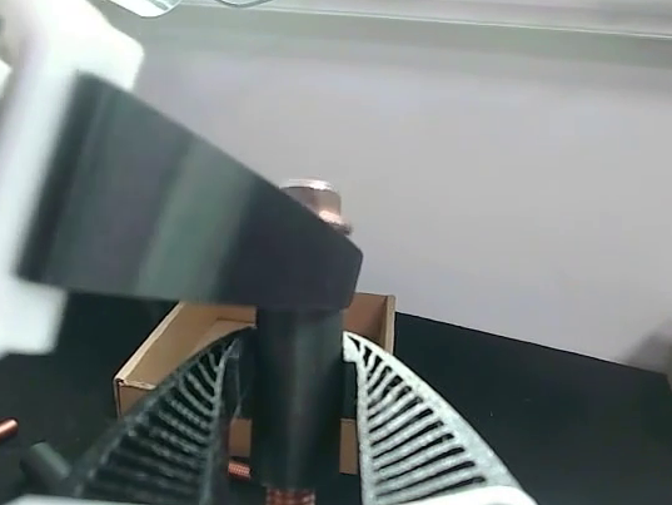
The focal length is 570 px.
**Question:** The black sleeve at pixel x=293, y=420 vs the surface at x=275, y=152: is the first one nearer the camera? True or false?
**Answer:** True.

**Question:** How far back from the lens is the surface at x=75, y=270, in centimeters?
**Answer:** About 6.6 cm.

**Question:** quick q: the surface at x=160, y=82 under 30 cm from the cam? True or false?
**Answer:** False.

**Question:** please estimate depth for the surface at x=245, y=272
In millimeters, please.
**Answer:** About 89 mm.

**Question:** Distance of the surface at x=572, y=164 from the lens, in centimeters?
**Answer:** About 43.5 cm.

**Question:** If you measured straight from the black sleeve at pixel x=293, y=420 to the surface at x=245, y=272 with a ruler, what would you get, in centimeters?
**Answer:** About 4.7 cm.

